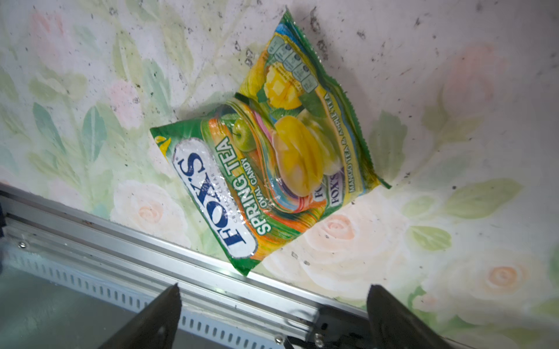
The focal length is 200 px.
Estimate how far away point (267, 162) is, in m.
0.130
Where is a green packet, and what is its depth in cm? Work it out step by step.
Pixel: (270, 161)
Opposite edges: (189, 192), (345, 94)
Size in pixels = √((345 − 189)² + (192 − 94)²) = 184 px
Real size ≈ 13.1 cm
Depth = focal length × real size ÷ size in pixels = 200 × 13.1 ÷ 184 = 14.2 cm
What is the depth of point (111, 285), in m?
0.261
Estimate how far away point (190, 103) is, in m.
0.168
